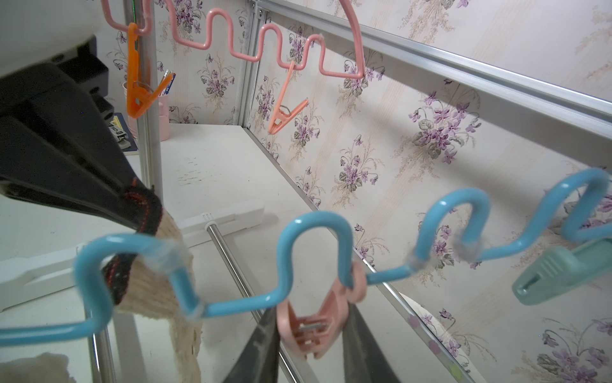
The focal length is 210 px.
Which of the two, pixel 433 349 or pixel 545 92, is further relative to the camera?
pixel 433 349

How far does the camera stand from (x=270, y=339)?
2.91 inches

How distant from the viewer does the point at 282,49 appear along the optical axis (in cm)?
66.7

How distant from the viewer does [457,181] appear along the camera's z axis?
401 mm

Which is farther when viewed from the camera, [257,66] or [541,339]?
[257,66]

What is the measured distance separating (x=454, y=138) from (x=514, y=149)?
0.085 metres

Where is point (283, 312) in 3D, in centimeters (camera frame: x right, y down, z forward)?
(-1.0, 4.5, 8.5)

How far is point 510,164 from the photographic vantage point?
0.345 meters

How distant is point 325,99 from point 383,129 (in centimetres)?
18.8

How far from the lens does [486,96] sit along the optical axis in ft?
1.146

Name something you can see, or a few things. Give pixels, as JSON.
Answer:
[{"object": "blue hanger", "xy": [314, 221]}]

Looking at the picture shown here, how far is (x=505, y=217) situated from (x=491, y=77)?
212 millimetres

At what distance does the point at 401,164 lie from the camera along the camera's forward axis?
1.546ft

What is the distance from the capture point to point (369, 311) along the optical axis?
405mm

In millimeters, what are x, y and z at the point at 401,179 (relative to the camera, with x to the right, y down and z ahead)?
(206, -23, 474)

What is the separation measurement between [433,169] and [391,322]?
0.286 m

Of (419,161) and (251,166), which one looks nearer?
(419,161)

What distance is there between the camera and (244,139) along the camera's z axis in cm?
75.2
